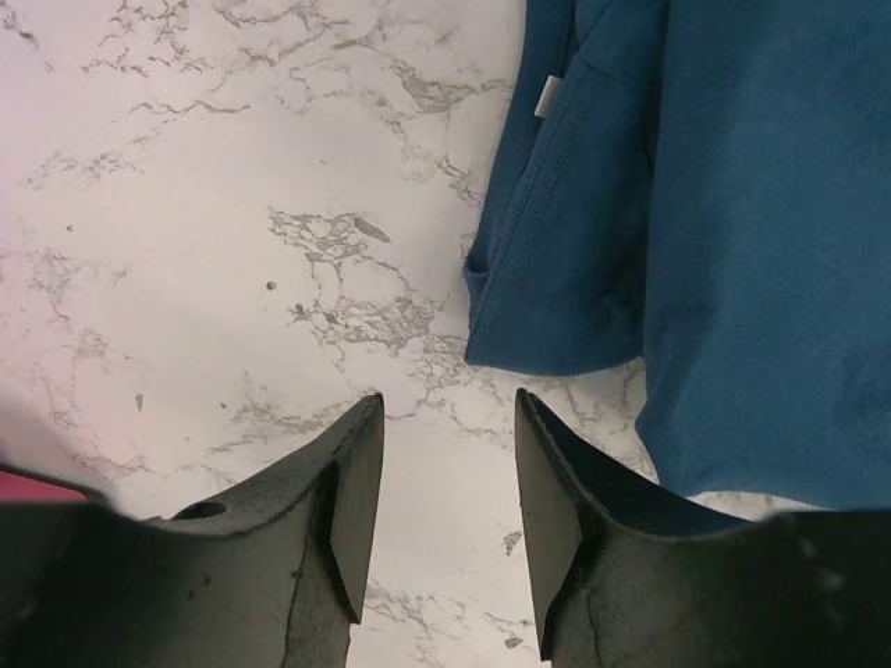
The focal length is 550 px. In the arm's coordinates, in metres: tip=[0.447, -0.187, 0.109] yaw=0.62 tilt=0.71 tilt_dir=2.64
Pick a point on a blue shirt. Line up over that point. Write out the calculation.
Blue shirt: pixel (724, 237)
Going straight down, the gripper lands at: (509, 343)
Offset right in the image ≈ 0.066 m
Offset up in the image ≈ 0.045 m
Image right, in the arm's axes = (cos(yaw), sin(yaw)) = (cos(0.62), sin(0.62)) = (0.814, 0.581)
Image up, in the arm's axes = (-sin(yaw), cos(yaw)) = (-0.581, 0.814)
Move = offset right × image right + offset up × image up = 0.066 × (0.814, 0.581) + 0.045 × (-0.581, 0.814) = (0.028, 0.075) m
New position = tip + move = (0.447, -0.187) + (0.028, 0.075) = (0.475, -0.112) m
Distance to move = √(0.028² + 0.075²) = 0.080 m
Lined up before the move (within 0.02 m)? 0.080 ≥ 0.02, so no
